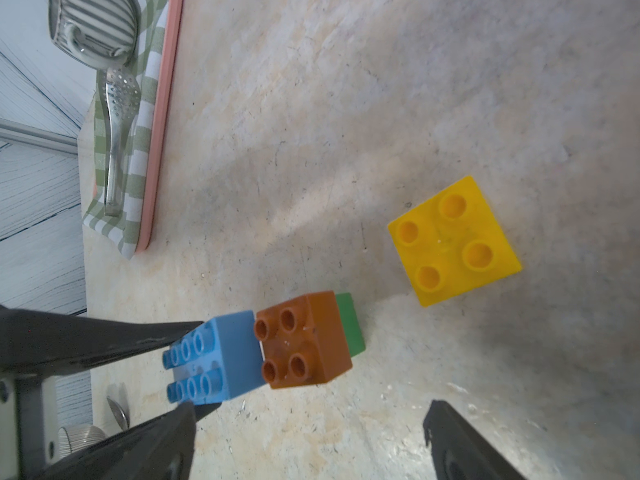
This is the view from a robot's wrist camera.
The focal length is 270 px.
**Question:** Counting objects from the left edge of the photo, would the yellow brick at pixel column 457, row 254 be counted before the green brick at pixel column 356, row 346?
**Answer:** no

**Question:** Trimming the picture from its left side, which would disappear sooner: the yellow brick at pixel column 457, row 254 or the orange-brown brick at pixel column 299, row 331?
**Answer:** the orange-brown brick

**Question:** After applying np.flipud to the image, which would appear higher, the orange-brown brick at pixel column 299, row 331 or the yellow brick at pixel column 457, row 254?
**Answer:** the orange-brown brick

